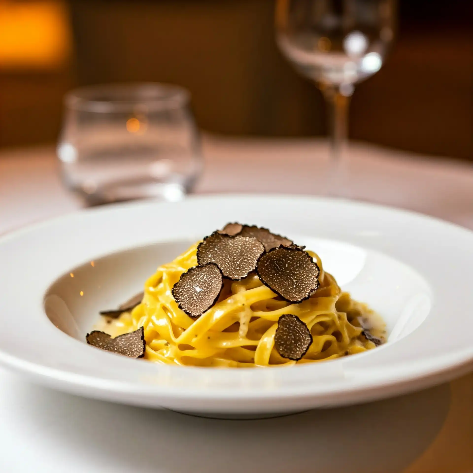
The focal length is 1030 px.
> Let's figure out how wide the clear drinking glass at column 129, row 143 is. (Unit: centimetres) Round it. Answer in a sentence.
The clear drinking glass at column 129, row 143 measures 10 cm across.
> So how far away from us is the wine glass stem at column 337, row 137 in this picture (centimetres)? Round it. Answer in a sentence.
In this image, the depth of the wine glass stem at column 337, row 137 is roughly 73 cm.
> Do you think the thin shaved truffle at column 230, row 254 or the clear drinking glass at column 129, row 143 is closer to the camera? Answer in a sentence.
Looking at the thin shaved truffle at column 230, row 254 and the clear drinking glass at column 129, row 143, what sits nearer the lens is the thin shaved truffle.
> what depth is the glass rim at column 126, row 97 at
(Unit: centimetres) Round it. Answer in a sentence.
Along the camera's viewing axis, the glass rim at column 126, row 97 is 72 cm out.
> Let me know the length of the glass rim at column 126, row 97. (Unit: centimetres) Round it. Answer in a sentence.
The overall length of the glass rim at column 126, row 97 works out to 9 cm.
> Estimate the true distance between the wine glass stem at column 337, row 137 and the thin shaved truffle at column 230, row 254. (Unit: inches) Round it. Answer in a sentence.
The straight-line distance between the wine glass stem at column 337, row 137 and the thin shaved truffle at column 230, row 254 is 10 in.
